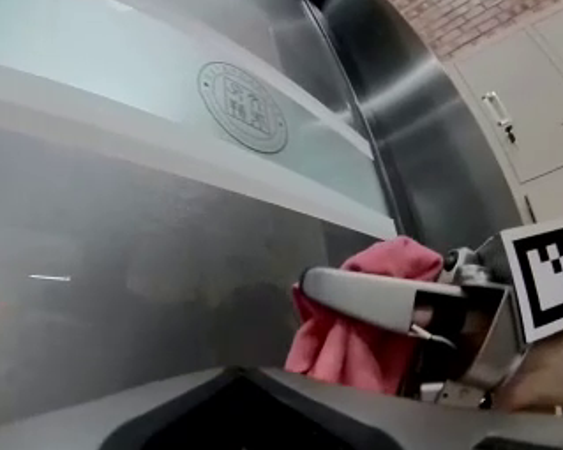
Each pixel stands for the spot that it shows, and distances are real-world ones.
Please estimate how far the spot at x=154, y=53 lies from the spot at x=465, y=281. Answer: The distance of the spot at x=154, y=53 from the spot at x=465, y=281 is about 30.3 centimeters.
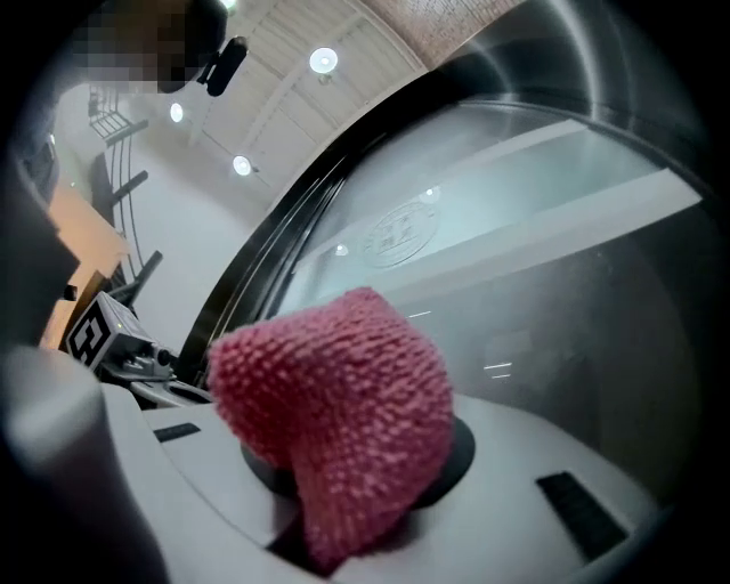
Please estimate how far the spot at x=479, y=349 lies from the spot at x=303, y=176. Answer: The distance of the spot at x=479, y=349 from the spot at x=303, y=176 is about 162.9 centimeters.
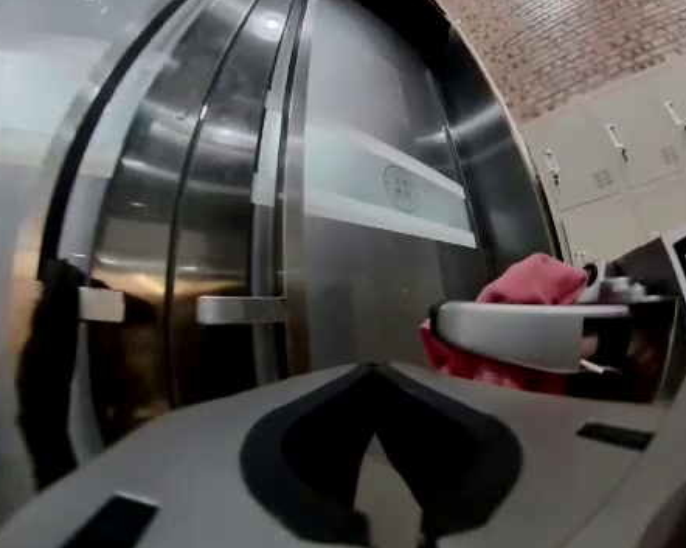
Please estimate how far the spot at x=292, y=260 lies from the spot at x=230, y=179. Answer: The distance of the spot at x=292, y=260 from the spot at x=230, y=179 is about 16.4 centimeters.
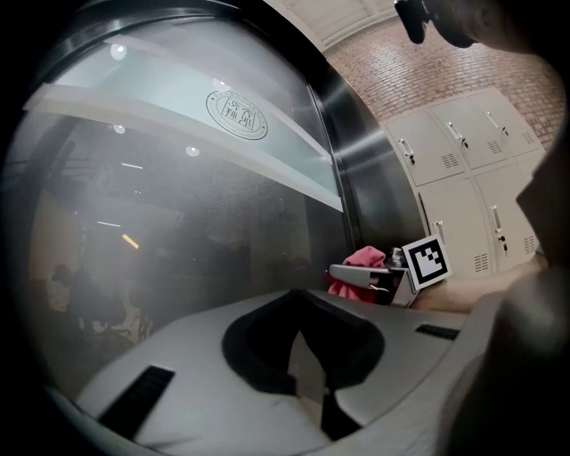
Please estimate how far the spot at x=355, y=123 lies from the spot at x=352, y=267. Answer: The distance of the spot at x=355, y=123 from the spot at x=352, y=267 is about 64.6 centimeters.
